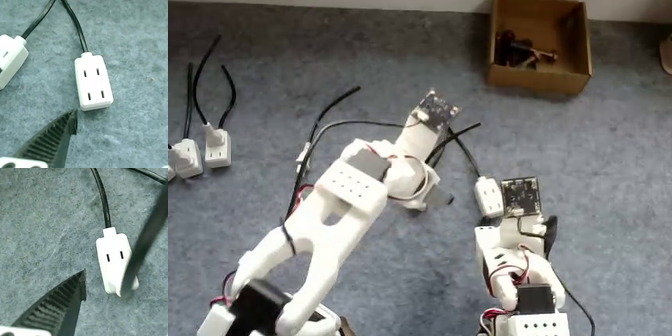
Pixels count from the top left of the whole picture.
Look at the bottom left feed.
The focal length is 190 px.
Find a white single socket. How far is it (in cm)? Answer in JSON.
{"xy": [115, 260], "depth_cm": 16.3}
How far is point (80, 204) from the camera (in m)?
0.19
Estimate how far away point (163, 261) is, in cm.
17.8
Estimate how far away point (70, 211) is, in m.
0.19
